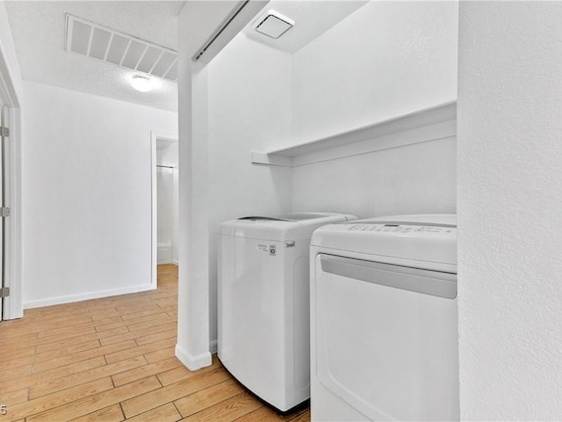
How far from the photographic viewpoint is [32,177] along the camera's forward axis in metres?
2.63

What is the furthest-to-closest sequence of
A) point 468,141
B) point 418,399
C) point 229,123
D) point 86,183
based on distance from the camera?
point 86,183, point 229,123, point 418,399, point 468,141

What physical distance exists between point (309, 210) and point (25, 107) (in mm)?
2897

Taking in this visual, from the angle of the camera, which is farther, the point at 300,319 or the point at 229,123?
the point at 229,123

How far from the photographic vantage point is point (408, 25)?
1574 millimetres

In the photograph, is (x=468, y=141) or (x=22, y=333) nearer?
(x=468, y=141)

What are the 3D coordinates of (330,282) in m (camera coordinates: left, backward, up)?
(-0.18, -1.05, -0.26)

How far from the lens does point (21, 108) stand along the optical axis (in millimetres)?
2426

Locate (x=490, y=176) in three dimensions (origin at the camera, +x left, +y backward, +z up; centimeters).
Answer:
(-34, -48, 6)

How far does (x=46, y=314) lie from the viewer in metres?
2.46

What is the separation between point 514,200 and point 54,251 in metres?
3.53

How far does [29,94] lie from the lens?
2.62 meters

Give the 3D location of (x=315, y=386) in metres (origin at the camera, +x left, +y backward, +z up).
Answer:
(-0.13, -1.12, -0.70)

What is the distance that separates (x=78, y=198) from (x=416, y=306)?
130 inches

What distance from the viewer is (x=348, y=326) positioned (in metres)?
0.99

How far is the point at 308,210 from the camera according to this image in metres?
2.09

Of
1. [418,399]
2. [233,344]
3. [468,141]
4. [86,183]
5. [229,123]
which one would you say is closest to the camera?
[468,141]

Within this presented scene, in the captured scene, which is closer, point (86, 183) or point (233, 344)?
point (233, 344)

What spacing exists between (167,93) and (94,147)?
994 mm

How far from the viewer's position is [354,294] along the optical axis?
97cm

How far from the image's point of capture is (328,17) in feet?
6.20

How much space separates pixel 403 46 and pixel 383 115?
0.37 m

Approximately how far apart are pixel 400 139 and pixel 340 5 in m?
0.99
